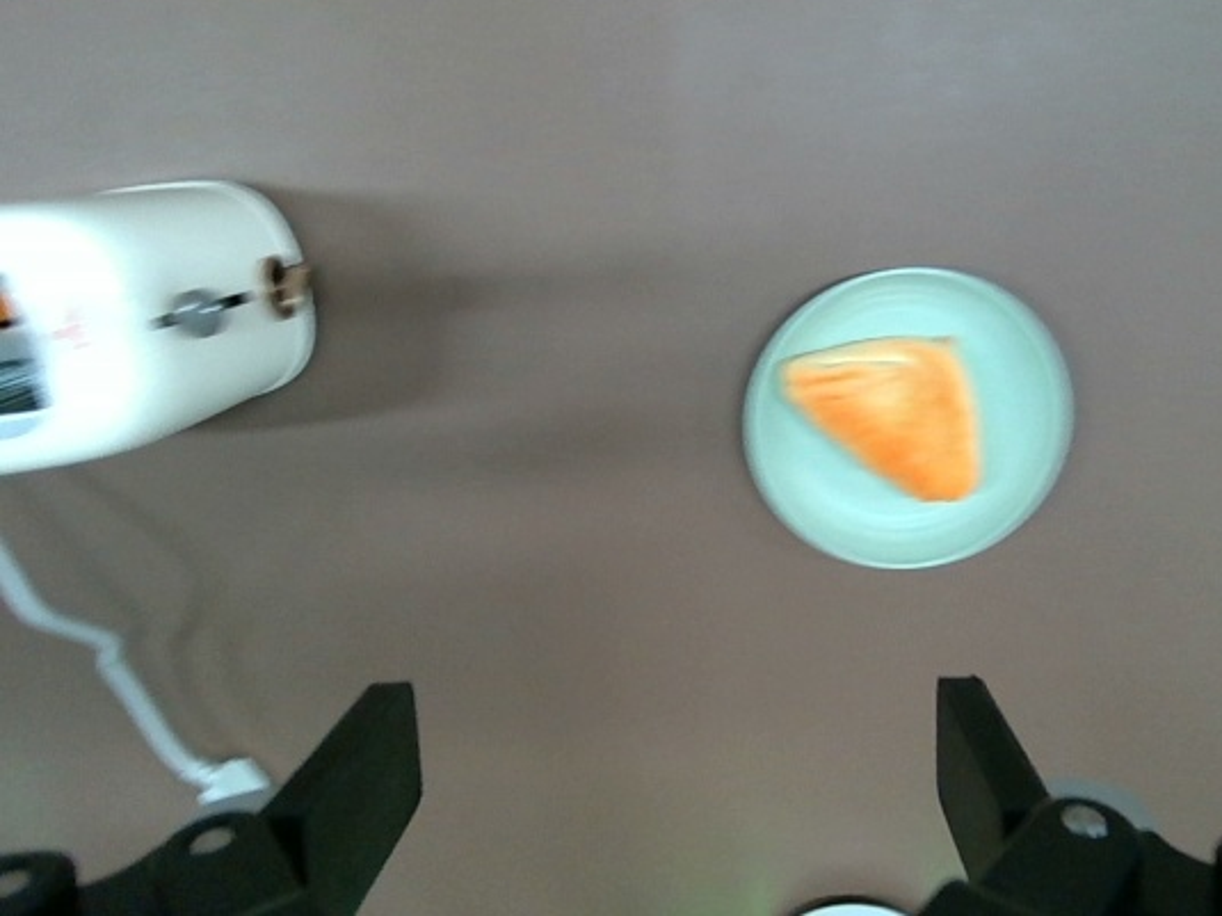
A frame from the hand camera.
Relative to the camera, the toaster at (140,320) sits at a depth of 42 centimetres.
From where the picture was taken, the button at (204,311) is about 43 centimetres away.
The real-world width of the plate at (1028,419) is close to 21 centimetres.
The range from the camera to the plate at (1028,419) is 56 centimetres.
